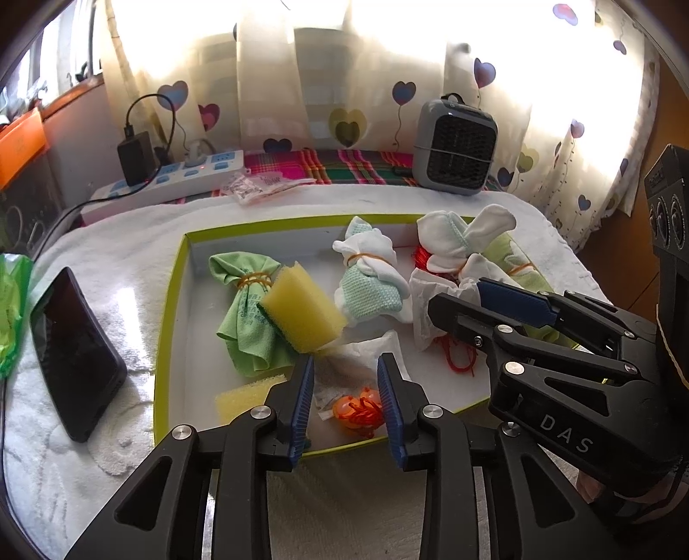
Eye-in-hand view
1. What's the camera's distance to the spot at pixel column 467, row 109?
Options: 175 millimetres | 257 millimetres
257 millimetres
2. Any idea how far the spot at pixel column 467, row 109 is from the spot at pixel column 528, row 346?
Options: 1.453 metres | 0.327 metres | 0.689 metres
0.327 metres
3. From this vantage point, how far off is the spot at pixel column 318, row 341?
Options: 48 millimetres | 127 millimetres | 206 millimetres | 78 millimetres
127 millimetres
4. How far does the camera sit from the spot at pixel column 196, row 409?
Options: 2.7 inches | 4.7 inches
4.7 inches
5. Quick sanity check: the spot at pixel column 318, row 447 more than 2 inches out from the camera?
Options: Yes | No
Yes
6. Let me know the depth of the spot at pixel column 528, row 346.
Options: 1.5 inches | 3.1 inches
3.1 inches
